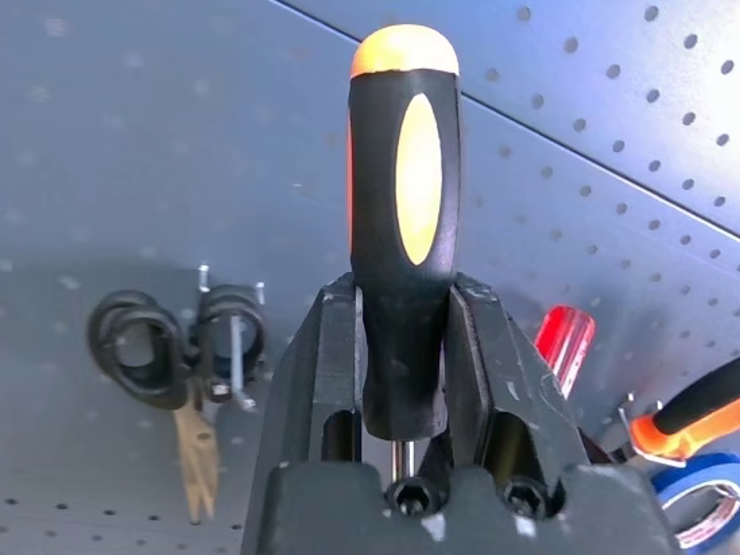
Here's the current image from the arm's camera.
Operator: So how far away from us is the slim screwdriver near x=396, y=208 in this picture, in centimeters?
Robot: 10.5
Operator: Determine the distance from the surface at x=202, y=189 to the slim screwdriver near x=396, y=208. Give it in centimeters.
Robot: 13.1
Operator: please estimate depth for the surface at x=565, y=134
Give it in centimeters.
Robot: 23.2
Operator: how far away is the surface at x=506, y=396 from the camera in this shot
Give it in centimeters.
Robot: 8.3
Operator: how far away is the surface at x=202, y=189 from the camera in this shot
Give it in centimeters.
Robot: 21.3
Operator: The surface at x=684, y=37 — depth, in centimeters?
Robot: 21.8
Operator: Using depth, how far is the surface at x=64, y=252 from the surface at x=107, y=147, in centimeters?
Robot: 5.0
